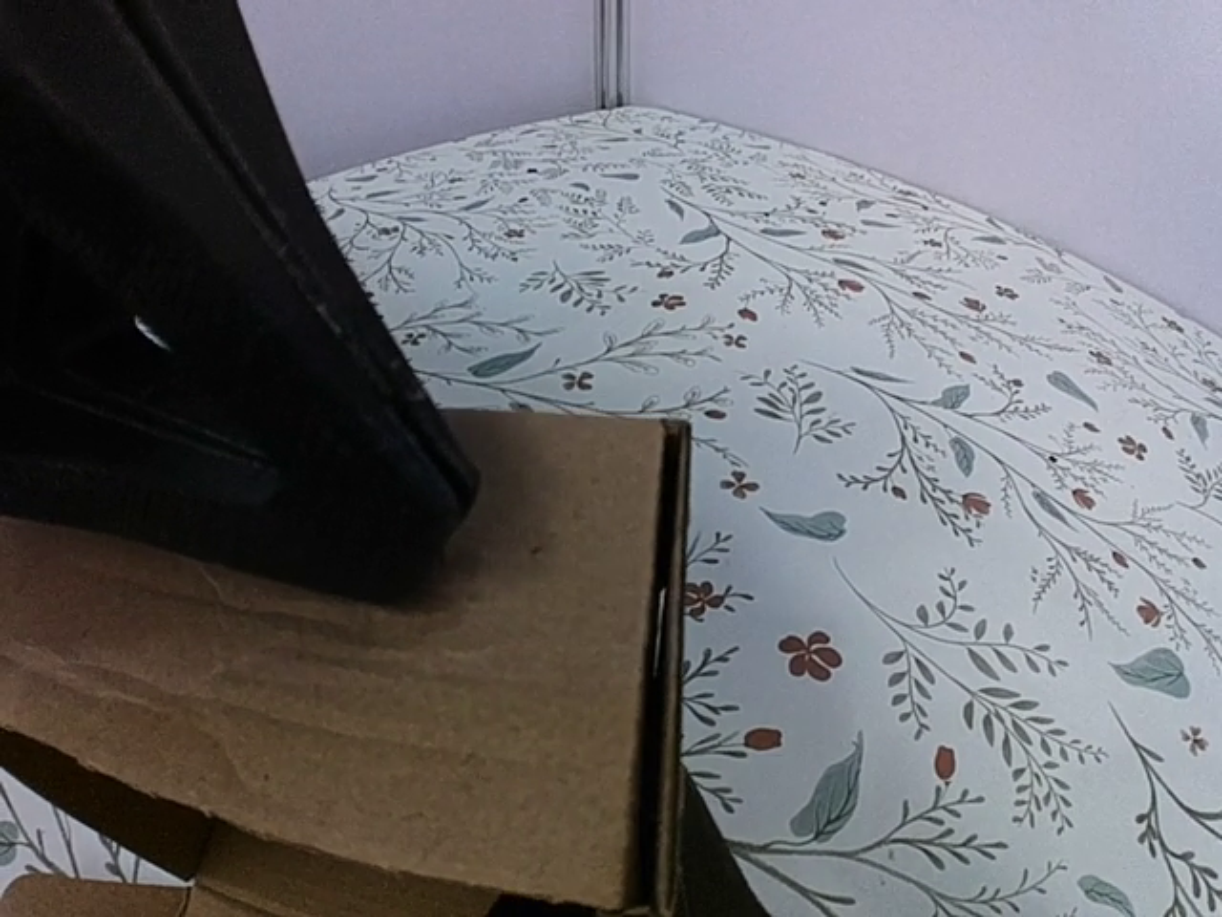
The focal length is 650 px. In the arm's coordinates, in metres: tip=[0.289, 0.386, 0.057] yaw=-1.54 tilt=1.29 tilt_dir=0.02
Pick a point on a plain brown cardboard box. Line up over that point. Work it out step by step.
Plain brown cardboard box: at (316, 755)
Going straight down, the gripper lands at: (621, 790)
Offset right in the picture ≈ -0.030 m
Offset up in the picture ≈ -0.016 m (measured parallel to the ground, though from here the point appears above the landing spot)
Picture right, in the arm's axes = (cos(yaw), sin(yaw)) = (cos(-1.54), sin(-1.54)) = (0.031, -1.000)
Picture up, in the arm's axes = (-sin(yaw), cos(yaw)) = (1.000, 0.031)
Move = offset right * picture right + offset up * picture up = -0.030 * (0.031, -1.000) + (-0.016) * (1.000, 0.031) = (-0.017, 0.030) m
Target = tip + move = (0.289, 0.386) + (-0.017, 0.030) = (0.272, 0.416) m
Distance to move = sqrt((-0.017)^2 + 0.030^2) = 0.034 m
Lined up before the move (within 0.02 m)? 0.034 >= 0.02, so no
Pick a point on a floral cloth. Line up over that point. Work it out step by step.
Floral cloth: at (951, 677)
Going straight down, the gripper lands at: (621, 790)
Offset right in the picture ≈ 0.096 m
Offset up in the picture ≈ 0.043 m
Picture right, in the arm's axes = (cos(yaw), sin(yaw)) = (cos(-1.54), sin(-1.54)) = (0.031, -1.000)
Picture up, in the arm's axes = (-sin(yaw), cos(yaw)) = (1.000, 0.031)
Move = offset right * picture right + offset up * picture up = 0.096 * (0.031, -1.000) + 0.043 * (1.000, 0.031) = (0.046, -0.095) m
Target = tip + move = (0.289, 0.386) + (0.046, -0.095) = (0.335, 0.291) m
Distance to move = sqrt(0.046^2 + (-0.095)^2) = 0.106 m
Lined up before the move (within 0.02 m)? 0.106 >= 0.02, so no
